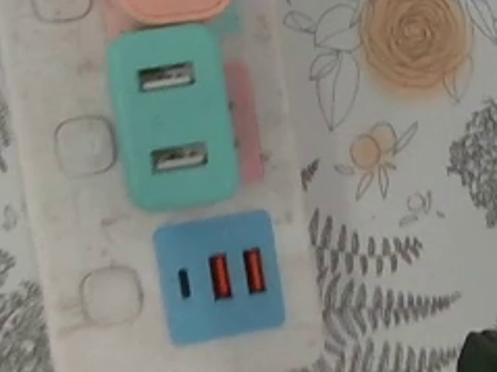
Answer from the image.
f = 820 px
> Estimate the real-world distance between the white power strip at pixel (113, 348) and the teal plug at pixel (167, 71). Reply in plain English.
The direct distance between the white power strip at pixel (113, 348) and the teal plug at pixel (167, 71) works out to 8 centimeters.
> What is the maximum extent of the teal plug at pixel (167, 71)? Reply in plain English.
The longest measurement of the teal plug at pixel (167, 71) is around 4 centimeters.
> Which lies at a shorter distance from the camera: the white power strip or the teal plug at pixel (167, 71)? Reply in plain English.
Comparing the white power strip and the teal plug at pixel (167, 71), the smaller distance from the camera belongs to the teal plug.
